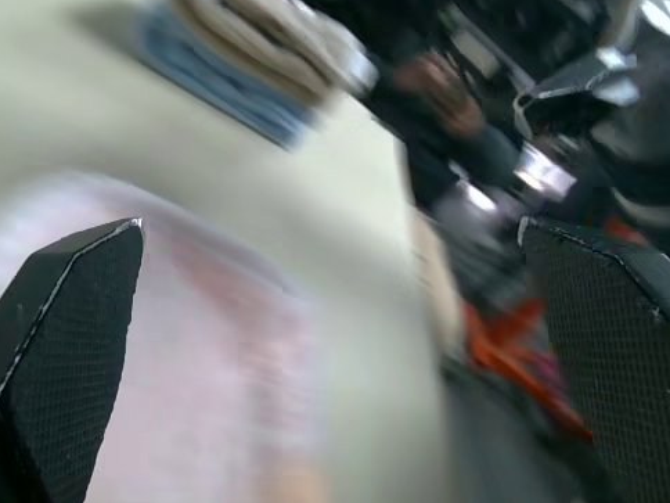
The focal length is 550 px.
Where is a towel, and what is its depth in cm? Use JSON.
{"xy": [166, 47], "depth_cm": 41.3}
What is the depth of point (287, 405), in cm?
22.2
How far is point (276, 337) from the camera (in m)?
0.25
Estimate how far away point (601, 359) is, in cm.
7.6
